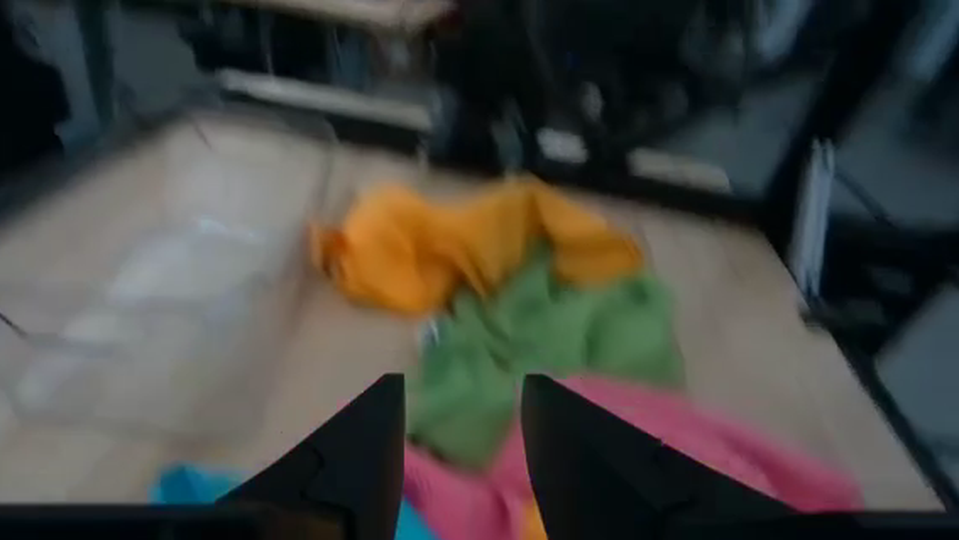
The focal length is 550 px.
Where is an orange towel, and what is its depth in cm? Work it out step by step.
Position in the image: (411, 247)
Edge pixels: (313, 254), (629, 237)
Apparent size = sqrt((629 - 313)^2 + (254 - 237)^2) = 316 px
Physical size: about 25.2 cm
Distance from the camera = focal length * physical size / apparent size = 550 * 25.2 / 316 = 43.9 cm
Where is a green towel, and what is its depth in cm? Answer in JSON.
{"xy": [555, 329], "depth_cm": 38.5}
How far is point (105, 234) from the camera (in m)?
0.457
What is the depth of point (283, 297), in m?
0.424
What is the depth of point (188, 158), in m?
0.595
